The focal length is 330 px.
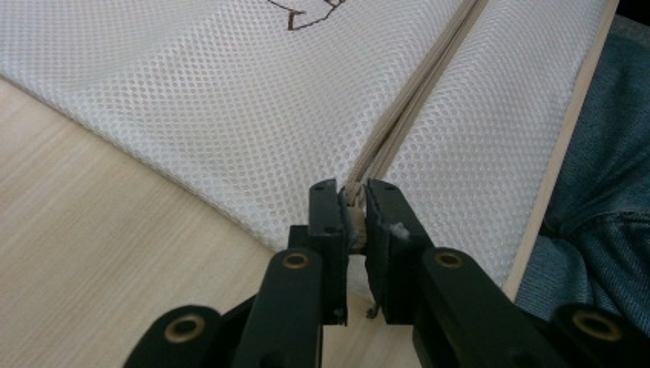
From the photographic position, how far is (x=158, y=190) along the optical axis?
16.0cm

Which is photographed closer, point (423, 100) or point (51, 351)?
point (51, 351)

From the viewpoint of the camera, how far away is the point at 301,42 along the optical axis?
0.668ft

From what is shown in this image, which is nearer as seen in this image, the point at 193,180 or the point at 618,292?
the point at 193,180

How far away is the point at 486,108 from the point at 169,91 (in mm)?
171

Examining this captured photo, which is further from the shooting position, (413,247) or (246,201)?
(246,201)

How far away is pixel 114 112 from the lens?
0.174 m

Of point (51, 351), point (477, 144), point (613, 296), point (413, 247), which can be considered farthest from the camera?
point (613, 296)

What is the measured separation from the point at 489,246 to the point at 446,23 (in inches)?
5.42

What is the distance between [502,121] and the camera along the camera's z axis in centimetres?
17.4

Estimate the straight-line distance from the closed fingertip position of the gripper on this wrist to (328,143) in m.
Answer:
0.060

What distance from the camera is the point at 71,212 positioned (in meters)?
0.153

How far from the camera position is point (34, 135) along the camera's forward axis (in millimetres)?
168

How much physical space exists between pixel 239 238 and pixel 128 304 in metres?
0.053

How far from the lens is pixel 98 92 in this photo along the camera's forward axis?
0.585 ft

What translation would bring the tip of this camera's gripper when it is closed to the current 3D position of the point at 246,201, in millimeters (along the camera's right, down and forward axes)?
(-47, 1, 44)

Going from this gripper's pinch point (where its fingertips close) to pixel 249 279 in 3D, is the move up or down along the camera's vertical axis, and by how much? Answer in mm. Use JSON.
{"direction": "down", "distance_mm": 35}

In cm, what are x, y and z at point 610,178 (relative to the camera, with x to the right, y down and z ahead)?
(21.8, -0.4, 25.2)

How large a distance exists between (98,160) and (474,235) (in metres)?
0.184

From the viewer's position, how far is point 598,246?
0.743ft

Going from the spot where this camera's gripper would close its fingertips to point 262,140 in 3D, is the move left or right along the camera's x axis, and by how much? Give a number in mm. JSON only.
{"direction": "left", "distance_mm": 42}

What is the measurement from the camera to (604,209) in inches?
9.28

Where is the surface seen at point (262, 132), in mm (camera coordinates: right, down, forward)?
(-33, -27, 175)

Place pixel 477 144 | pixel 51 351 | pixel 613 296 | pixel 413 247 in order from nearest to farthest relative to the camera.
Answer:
pixel 413 247, pixel 51 351, pixel 477 144, pixel 613 296

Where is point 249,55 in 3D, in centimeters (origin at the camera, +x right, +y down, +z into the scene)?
(-4.5, -7.6, 19.7)

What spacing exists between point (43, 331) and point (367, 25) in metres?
0.225

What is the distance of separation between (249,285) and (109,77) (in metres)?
0.141
